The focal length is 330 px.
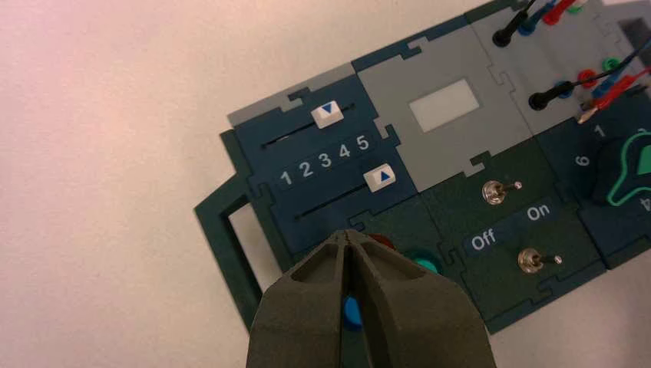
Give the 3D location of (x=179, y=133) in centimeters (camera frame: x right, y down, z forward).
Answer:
(-13.9, -5.0, 31.7)

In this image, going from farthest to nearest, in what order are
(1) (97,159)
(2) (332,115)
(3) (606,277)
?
(1) (97,159), (3) (606,277), (2) (332,115)

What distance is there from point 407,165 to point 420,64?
0.257 feet

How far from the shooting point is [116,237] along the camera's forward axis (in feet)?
0.989

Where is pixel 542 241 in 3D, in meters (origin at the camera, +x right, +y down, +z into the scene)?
(0.153, 0.040, 0.232)

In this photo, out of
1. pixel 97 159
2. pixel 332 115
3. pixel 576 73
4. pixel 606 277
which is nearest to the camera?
pixel 332 115

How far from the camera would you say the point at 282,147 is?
9.12 inches

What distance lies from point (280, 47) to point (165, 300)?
26.4cm

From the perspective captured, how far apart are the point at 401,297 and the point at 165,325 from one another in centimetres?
28.2

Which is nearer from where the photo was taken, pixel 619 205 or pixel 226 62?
pixel 619 205

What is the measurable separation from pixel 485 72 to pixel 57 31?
399 mm

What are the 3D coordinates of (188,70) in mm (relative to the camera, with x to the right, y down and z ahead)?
(-134, -113, 326)

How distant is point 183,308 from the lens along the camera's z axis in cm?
29.4

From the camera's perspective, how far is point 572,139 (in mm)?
243

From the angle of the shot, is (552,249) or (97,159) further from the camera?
(97,159)

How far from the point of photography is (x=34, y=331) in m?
0.288

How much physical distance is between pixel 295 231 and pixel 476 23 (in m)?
0.208

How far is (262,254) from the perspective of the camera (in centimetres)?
23.8

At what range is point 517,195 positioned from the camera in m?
0.236

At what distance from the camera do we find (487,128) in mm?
242

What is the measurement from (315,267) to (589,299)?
0.294m

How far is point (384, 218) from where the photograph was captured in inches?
9.01

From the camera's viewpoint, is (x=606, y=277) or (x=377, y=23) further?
(x=377, y=23)
